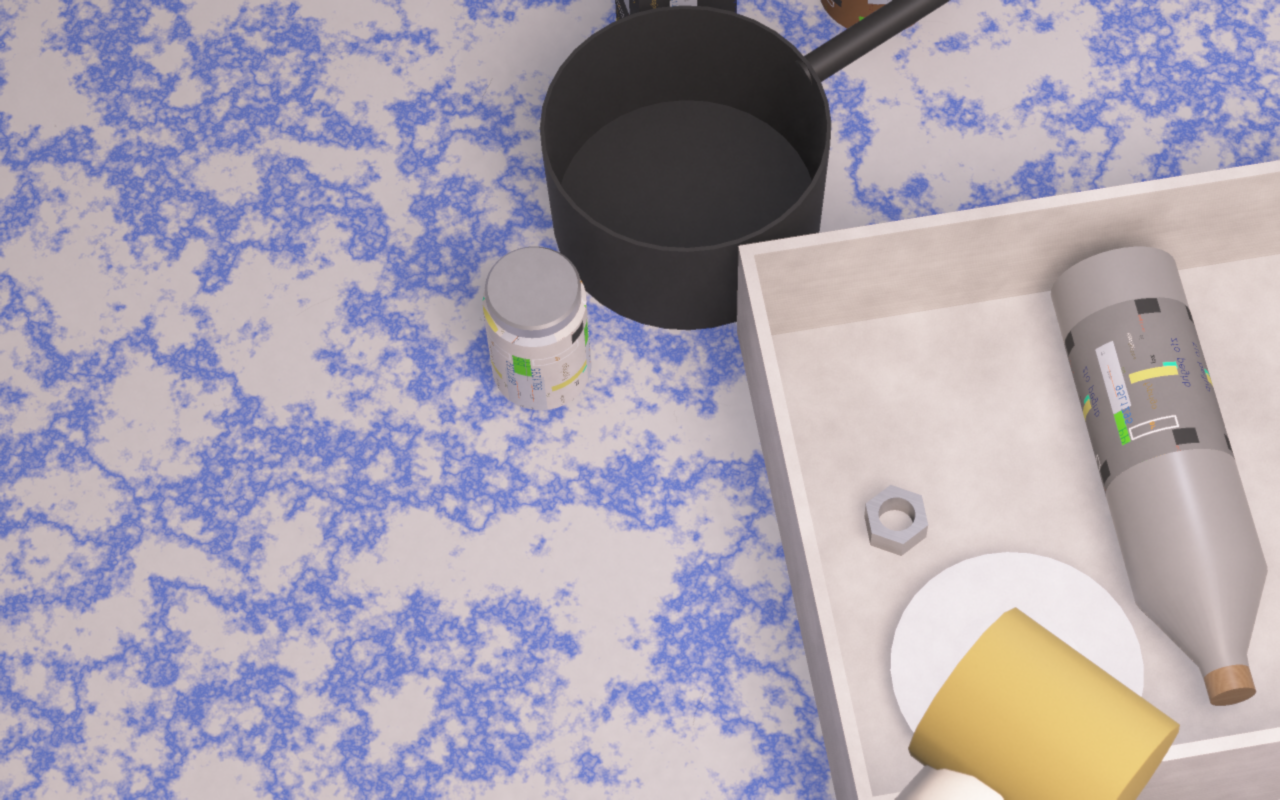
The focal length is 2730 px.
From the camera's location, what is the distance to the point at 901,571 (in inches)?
72.17

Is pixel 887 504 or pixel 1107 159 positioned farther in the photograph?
pixel 1107 159

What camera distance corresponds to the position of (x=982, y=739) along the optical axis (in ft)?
3.511

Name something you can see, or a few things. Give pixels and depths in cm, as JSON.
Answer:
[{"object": "bottle", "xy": [1165, 459], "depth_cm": 177.1}, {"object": "jar", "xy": [537, 328], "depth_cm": 179.4}]

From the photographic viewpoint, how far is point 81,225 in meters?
1.975

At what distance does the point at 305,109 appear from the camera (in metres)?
2.017

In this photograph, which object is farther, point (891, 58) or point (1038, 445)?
point (891, 58)

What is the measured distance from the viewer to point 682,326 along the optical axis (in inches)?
75.58

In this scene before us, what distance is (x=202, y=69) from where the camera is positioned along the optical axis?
2035mm

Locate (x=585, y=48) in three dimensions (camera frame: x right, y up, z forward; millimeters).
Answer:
(-38, 245, 1902)

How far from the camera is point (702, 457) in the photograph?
187.9 centimetres

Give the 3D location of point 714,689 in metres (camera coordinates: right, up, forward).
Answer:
(0.049, -0.191, 1.801)

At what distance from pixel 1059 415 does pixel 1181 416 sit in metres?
0.119

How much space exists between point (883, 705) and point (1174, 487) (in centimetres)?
23.7

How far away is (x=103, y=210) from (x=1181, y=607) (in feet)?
2.687

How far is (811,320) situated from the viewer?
190.8 cm

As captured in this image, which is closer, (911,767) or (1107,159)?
(911,767)

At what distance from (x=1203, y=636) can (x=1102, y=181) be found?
15.26 inches
